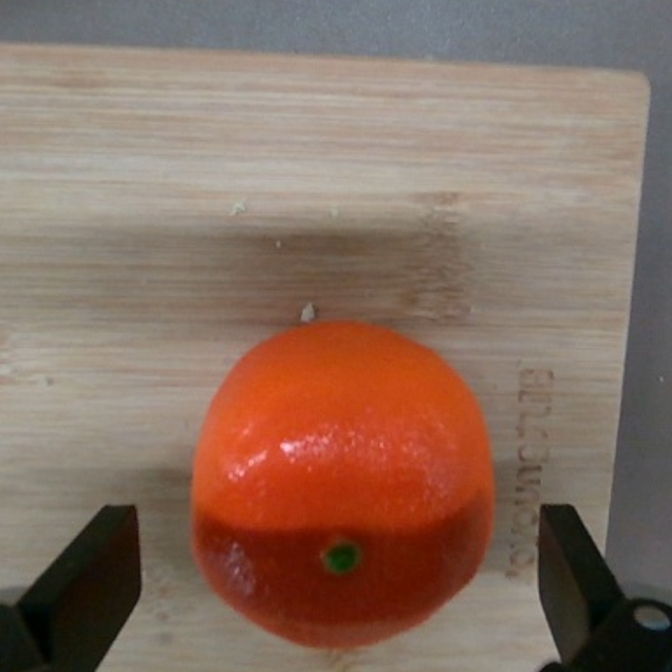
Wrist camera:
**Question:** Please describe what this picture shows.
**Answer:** A round orange fruit with a small green stem spot rests on a light wooden board, with two dark gripper fingers visible at the lower edges.

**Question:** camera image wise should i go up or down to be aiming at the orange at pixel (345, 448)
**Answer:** up

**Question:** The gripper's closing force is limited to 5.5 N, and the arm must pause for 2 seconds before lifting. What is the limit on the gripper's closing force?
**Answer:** The closing force is limited to 5.5 N.

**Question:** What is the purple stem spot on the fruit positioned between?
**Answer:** The stem spot is green, not purple.

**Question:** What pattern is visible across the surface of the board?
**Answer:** Fine, streaked wood grain.

